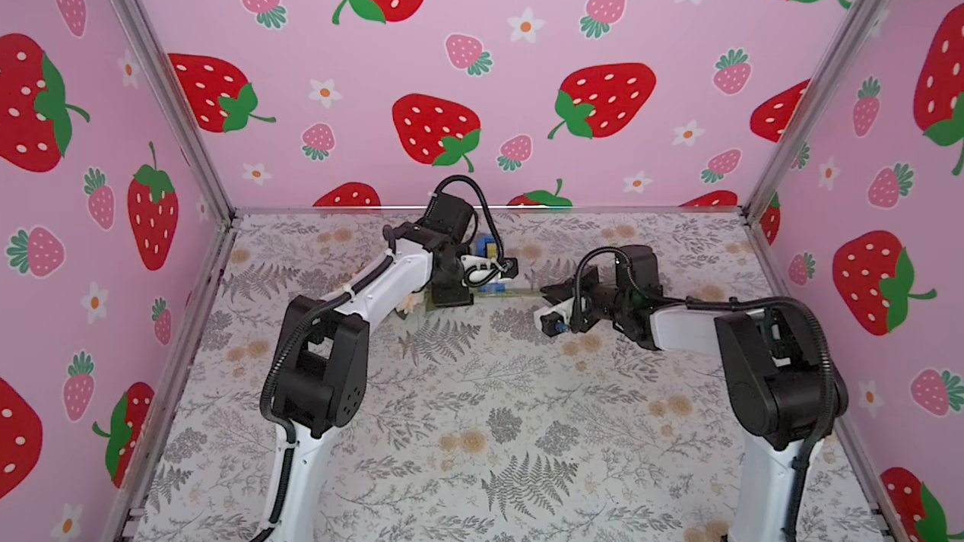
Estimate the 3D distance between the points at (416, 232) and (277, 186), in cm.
58.2
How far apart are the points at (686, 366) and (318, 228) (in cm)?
78.8
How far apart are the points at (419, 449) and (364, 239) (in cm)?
47.5
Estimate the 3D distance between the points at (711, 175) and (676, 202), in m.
0.099
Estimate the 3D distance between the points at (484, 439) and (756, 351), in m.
0.469
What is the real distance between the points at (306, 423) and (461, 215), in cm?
38.4
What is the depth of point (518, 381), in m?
0.969
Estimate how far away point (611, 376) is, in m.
0.980
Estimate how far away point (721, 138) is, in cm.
113.4
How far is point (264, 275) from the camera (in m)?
1.122
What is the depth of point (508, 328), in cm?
104.3
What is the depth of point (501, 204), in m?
1.288
